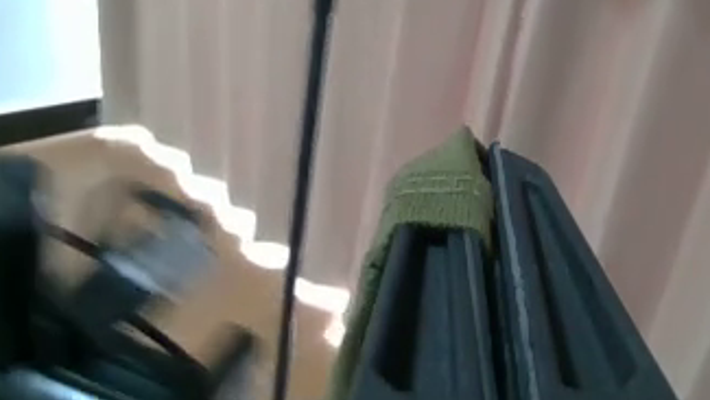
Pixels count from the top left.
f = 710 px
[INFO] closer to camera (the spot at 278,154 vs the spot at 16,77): the spot at 278,154
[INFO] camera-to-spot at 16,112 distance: 1.90 m
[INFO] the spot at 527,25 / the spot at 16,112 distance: 1.51 m
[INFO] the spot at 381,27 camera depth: 1.02 m
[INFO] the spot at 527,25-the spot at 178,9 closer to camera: the spot at 527,25
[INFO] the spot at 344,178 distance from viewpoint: 1.20 m
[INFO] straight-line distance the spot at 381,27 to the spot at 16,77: 1.22 m
